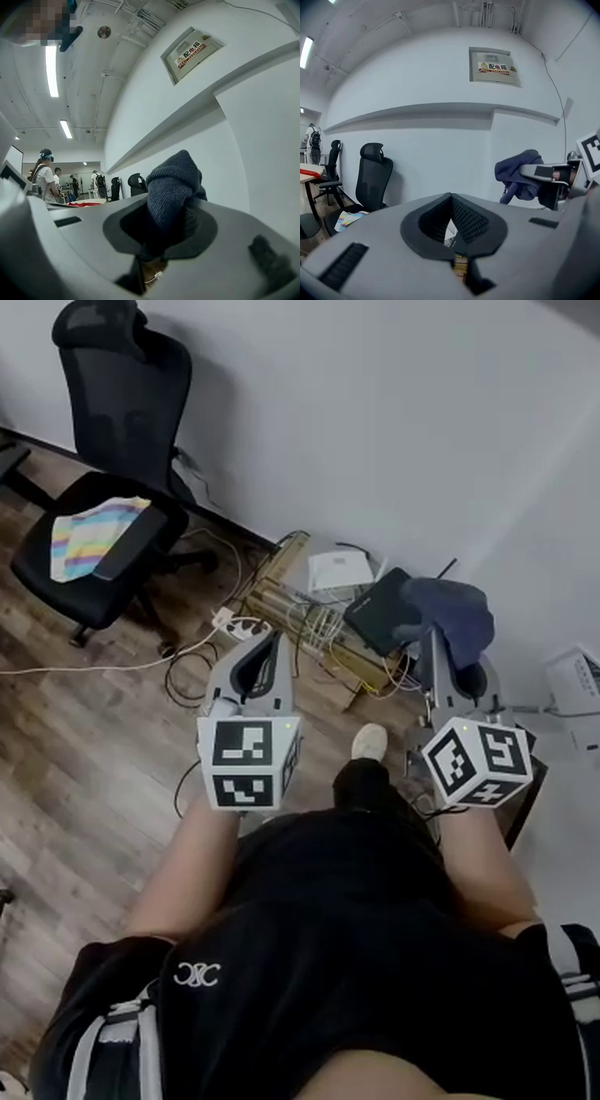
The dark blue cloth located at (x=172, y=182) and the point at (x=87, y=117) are 135.4 inches apart.
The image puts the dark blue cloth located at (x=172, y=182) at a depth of 2.8 inches.
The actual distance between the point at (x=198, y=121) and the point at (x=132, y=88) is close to 46.9 inches.
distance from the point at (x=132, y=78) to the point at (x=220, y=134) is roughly 63.0 inches
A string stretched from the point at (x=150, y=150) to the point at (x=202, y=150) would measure 25.9 inches.
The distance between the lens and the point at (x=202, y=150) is 21.6 inches.
